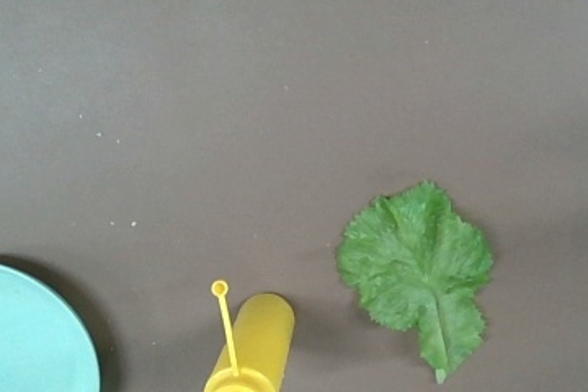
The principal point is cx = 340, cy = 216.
Query: With axes x right, y down, z forward, give the vector in centimetres that goes from the camera to the lettuce leaf.
Result: (5.9, 3.7, 51.3)
